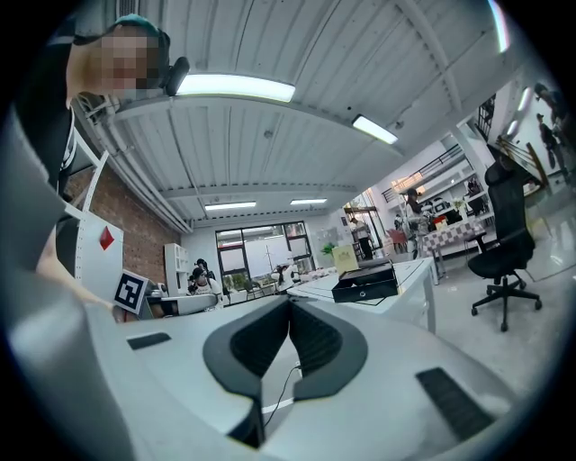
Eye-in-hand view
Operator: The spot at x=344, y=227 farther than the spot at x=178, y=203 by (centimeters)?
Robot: Just about 234 cm.
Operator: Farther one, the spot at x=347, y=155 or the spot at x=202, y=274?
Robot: The farther one is the spot at x=347, y=155.
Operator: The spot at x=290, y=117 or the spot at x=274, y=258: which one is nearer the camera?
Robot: It looks like the spot at x=290, y=117 is nearer.
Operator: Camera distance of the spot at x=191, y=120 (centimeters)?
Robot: 133 cm.
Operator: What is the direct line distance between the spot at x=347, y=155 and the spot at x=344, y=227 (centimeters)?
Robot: Somewhere around 318 cm.
